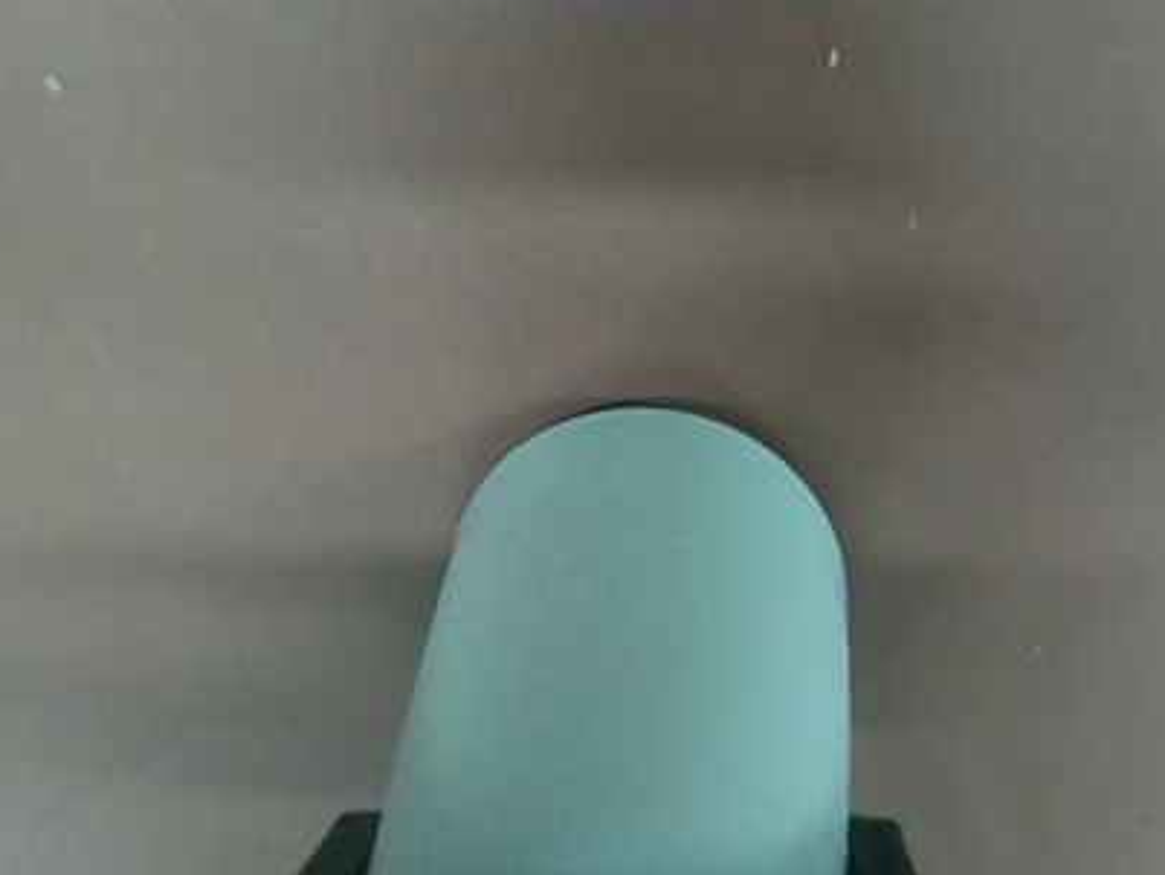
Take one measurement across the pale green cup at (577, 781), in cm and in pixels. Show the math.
True size ~ 5.7 cm
Opposite edges: (391, 777), (846, 788)
Apparent size = sqrt((846 - 391)**2 + (788 - 777)**2) = 455 px
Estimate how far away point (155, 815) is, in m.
0.223
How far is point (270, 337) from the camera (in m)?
0.174
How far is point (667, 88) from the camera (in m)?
0.154
